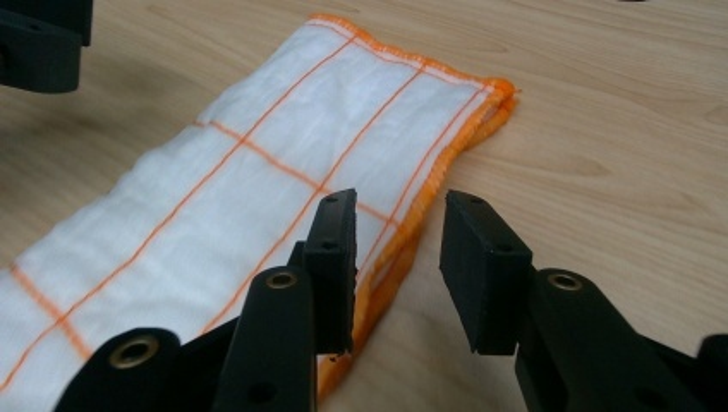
Point (667, 170) or point (234, 86), farther from camera? point (234, 86)
What's the camera-distance offset of the layered hem at (404, 249) beyond point (407, 393) (mm)? Leave out the unit. 21
What's the depth of point (313, 59) in this frame (mm)? Leave out the unit. 194
